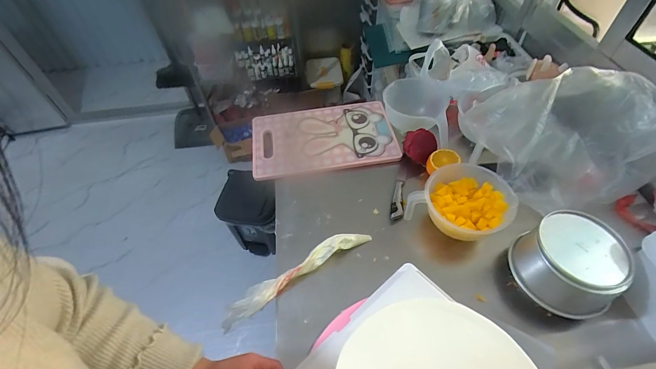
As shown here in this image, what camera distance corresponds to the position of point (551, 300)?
1.704 feet

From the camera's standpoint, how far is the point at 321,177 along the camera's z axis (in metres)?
0.734

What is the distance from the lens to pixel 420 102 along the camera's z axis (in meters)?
0.832

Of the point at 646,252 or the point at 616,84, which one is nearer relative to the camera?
the point at 646,252

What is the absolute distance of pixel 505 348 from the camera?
0.318m

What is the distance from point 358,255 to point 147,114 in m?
2.121

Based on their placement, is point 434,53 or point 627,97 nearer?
point 627,97

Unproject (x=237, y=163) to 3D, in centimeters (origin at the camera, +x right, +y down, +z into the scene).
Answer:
(-47.9, -10.9, 169.6)

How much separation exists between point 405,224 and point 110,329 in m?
0.522

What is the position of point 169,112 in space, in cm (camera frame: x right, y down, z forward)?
(-104.7, -47.5, 210.7)

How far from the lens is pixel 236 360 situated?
1.342 feet

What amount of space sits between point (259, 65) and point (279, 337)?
1388 millimetres

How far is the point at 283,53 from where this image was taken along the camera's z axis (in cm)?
158.4

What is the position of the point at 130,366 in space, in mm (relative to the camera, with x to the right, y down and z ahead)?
(-228, 211, 371)

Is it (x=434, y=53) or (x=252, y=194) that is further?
(x=252, y=194)

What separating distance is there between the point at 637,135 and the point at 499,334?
54.9 centimetres

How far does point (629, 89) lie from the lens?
612mm

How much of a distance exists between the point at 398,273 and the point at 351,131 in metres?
0.442

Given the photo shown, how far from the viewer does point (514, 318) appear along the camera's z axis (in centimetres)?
63.3

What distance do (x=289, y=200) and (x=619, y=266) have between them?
0.578m

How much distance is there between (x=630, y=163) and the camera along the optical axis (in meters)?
0.617

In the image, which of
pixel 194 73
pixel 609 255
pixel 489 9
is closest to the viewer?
pixel 609 255

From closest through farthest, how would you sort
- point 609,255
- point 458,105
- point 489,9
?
point 609,255 → point 458,105 → point 489,9
